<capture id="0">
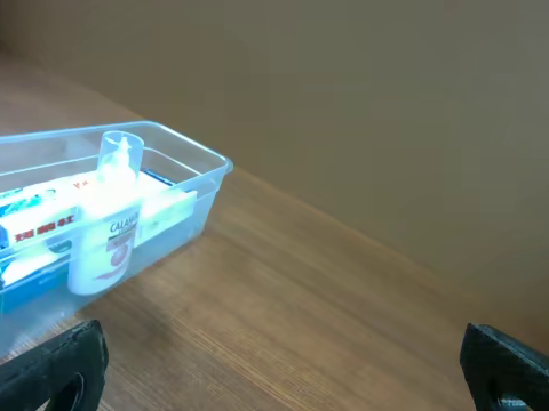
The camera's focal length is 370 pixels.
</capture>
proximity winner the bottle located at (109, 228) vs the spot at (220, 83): The bottle located at (109, 228).
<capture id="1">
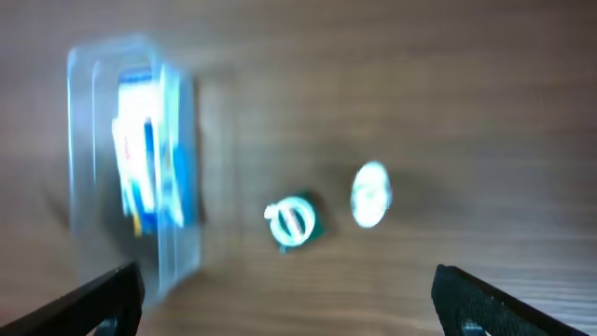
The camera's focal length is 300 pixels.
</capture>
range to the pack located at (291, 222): 0.38 m.
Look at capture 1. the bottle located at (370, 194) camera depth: 0.27 m.
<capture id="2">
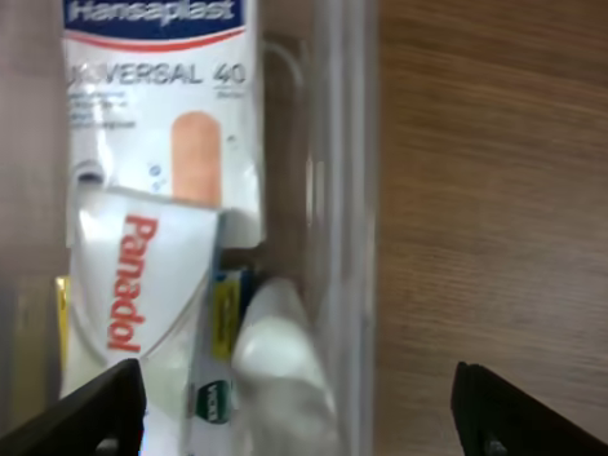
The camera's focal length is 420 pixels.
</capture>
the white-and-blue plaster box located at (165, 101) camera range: 0.16 m.
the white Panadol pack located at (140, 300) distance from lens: 0.14 m.
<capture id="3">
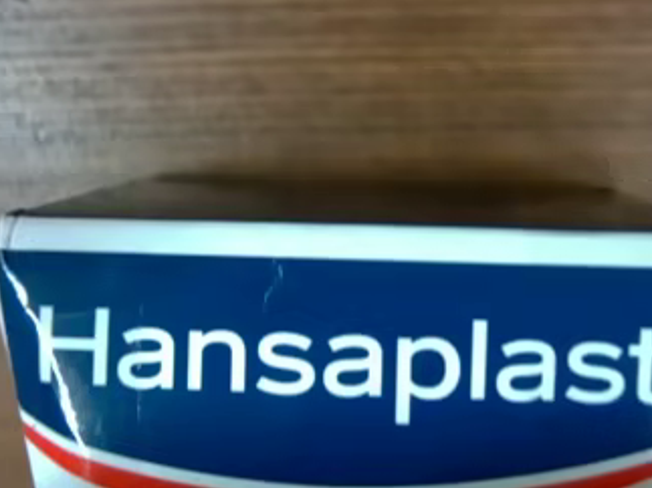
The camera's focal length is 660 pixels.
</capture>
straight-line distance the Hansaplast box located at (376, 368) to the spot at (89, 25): 0.07 m.
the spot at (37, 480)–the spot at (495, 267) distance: 0.05 m.
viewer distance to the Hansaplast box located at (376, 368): 0.06 m.
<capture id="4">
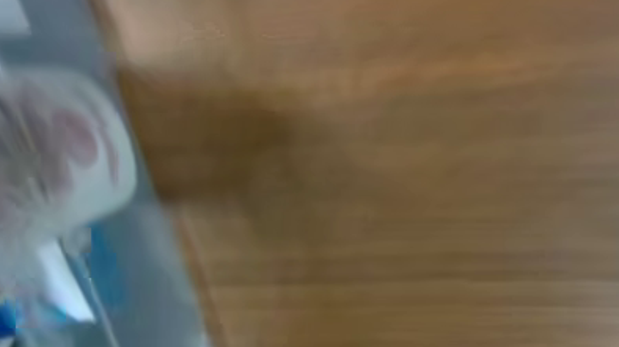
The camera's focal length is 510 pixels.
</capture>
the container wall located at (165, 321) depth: 0.25 m.
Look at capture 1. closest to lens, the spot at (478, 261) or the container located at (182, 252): The spot at (478, 261).
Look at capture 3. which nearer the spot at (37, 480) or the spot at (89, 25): The spot at (37, 480).
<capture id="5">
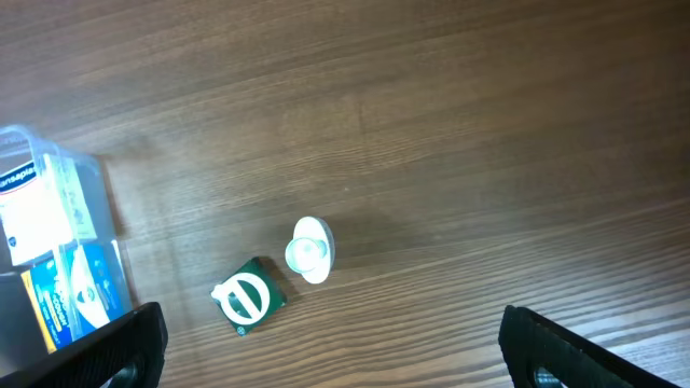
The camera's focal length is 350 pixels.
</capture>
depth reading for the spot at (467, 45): 0.42 m.
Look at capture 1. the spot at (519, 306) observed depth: 0.07 m.
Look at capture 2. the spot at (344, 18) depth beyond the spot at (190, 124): 0.05 m.
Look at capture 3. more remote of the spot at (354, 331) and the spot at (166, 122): The spot at (166, 122).
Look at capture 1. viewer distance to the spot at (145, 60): 0.47 m.
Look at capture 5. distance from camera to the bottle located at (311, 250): 0.28 m.
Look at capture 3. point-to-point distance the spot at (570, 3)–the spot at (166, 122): 0.06 m.
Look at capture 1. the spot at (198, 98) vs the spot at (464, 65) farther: The spot at (198, 98).
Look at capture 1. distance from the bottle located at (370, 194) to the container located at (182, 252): 0.31 m.
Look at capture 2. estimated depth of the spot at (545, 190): 0.22 m.
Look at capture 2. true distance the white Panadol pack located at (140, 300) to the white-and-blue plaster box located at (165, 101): 0.08 m.
